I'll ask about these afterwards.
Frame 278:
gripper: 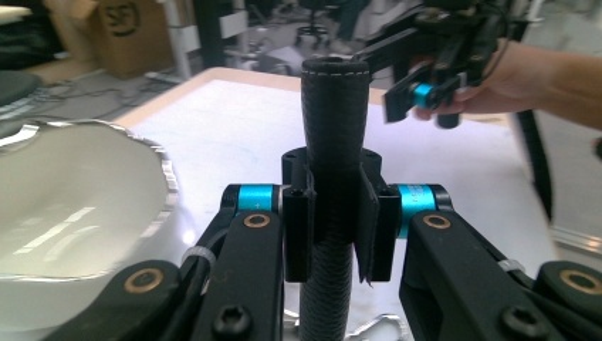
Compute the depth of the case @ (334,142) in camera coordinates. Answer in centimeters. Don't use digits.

nine centimetres

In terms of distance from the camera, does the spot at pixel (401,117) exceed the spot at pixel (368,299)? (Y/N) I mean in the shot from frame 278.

Y

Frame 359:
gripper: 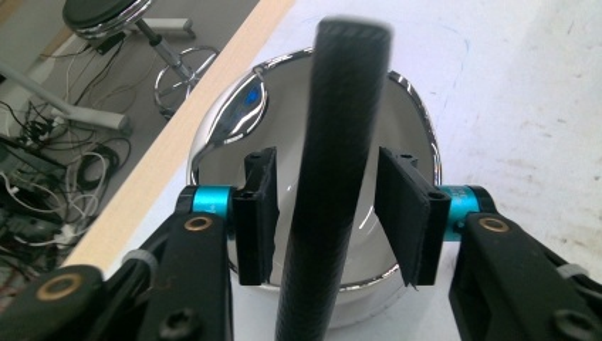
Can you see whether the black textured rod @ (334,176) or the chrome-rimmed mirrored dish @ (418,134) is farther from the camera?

the chrome-rimmed mirrored dish

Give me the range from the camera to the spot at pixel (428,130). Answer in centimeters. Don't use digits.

sixteen centimetres

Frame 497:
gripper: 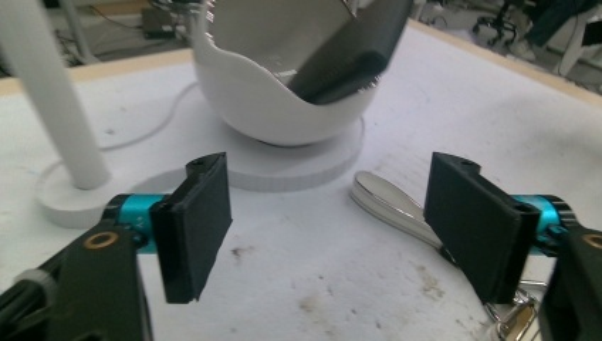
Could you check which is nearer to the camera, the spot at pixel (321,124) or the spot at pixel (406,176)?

the spot at pixel (321,124)

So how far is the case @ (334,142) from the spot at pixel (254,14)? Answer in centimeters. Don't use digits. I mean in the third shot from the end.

four hundred eighteen centimetres

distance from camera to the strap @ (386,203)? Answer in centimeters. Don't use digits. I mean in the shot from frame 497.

twenty-one centimetres

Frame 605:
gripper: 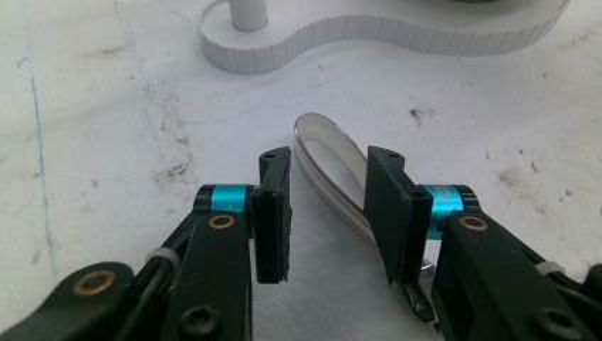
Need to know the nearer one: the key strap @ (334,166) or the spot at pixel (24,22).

the key strap @ (334,166)

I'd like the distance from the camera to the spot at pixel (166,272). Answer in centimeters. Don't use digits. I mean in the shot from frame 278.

six centimetres

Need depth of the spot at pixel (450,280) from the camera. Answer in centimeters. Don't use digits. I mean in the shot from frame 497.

nineteen centimetres

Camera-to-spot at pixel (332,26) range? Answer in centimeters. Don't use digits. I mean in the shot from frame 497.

twenty-six centimetres

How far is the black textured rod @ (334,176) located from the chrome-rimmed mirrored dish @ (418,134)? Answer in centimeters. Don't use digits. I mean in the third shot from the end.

nine centimetres

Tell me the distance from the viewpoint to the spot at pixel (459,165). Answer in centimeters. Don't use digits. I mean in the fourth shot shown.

fourteen centimetres

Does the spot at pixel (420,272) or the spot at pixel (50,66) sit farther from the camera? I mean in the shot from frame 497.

the spot at pixel (420,272)

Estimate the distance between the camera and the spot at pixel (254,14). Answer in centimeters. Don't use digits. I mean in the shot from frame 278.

three hundred seventy-seven centimetres

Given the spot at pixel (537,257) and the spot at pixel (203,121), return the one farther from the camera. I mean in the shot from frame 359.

the spot at pixel (203,121)

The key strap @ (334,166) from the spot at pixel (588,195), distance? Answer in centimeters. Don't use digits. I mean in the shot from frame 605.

eleven centimetres

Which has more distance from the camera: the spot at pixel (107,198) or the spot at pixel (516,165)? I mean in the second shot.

the spot at pixel (107,198)

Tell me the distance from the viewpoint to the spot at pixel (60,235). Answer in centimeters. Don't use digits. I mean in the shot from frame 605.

twelve centimetres

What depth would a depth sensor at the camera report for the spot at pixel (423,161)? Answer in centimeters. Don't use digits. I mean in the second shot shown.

sixteen centimetres

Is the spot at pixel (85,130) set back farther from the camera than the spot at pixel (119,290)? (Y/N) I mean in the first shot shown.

Y

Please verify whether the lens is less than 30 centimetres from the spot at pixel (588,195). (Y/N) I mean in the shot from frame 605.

Y

